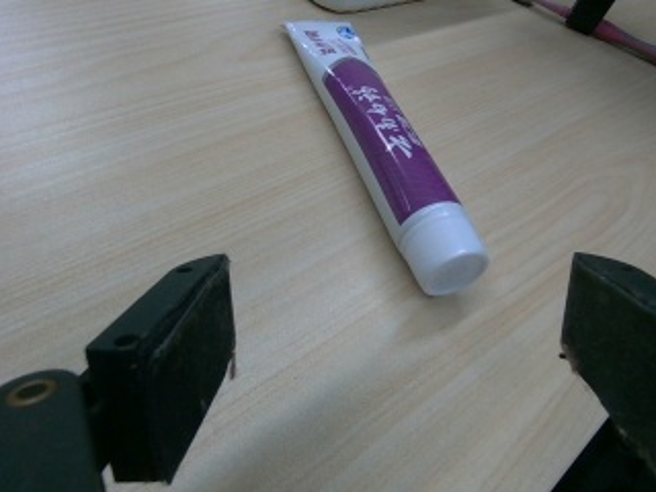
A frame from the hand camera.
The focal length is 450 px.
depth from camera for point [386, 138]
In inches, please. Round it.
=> 7 inches
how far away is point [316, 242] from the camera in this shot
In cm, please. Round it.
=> 18 centimetres
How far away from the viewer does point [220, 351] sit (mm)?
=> 92 millimetres
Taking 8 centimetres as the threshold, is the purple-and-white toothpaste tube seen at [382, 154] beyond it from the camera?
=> yes
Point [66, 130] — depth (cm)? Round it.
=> 20 centimetres
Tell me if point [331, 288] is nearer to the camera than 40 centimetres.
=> yes
